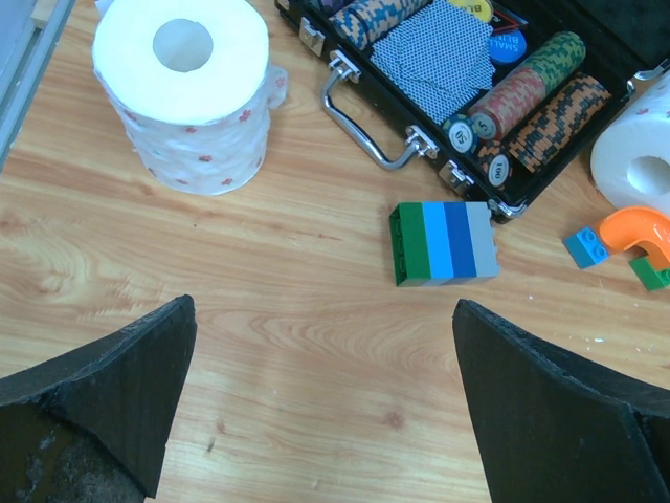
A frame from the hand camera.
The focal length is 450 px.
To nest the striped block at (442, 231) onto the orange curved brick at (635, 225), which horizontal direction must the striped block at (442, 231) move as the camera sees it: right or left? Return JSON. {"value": "right"}
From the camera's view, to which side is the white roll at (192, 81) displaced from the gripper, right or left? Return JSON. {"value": "left"}
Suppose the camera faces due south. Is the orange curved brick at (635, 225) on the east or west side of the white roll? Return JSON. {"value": "west"}
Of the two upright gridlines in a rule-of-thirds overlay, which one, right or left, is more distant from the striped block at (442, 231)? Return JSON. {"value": "left"}
